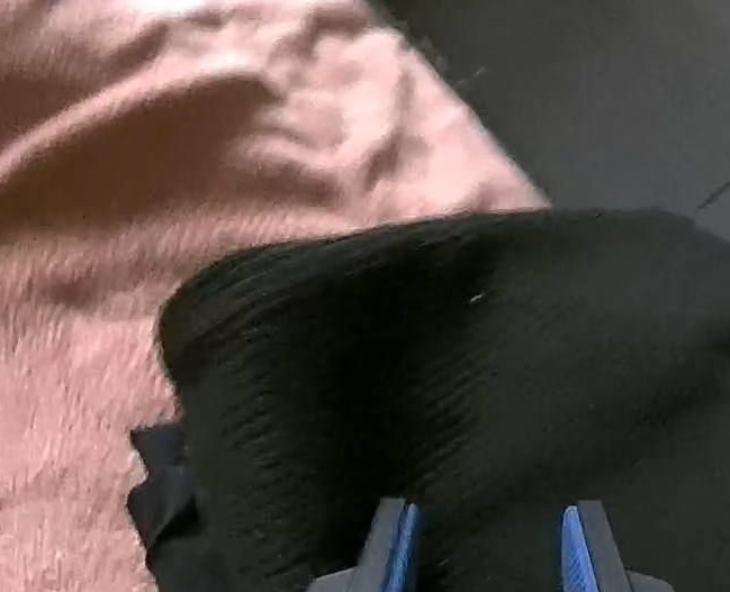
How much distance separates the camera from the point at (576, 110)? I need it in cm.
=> 108.3 cm
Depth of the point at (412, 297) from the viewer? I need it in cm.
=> 15.5 cm
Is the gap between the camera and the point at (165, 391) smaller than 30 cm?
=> yep
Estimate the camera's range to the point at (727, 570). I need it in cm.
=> 14.1 cm
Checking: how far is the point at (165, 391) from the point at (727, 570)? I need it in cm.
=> 14.9 cm
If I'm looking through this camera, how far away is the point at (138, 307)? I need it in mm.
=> 186 mm
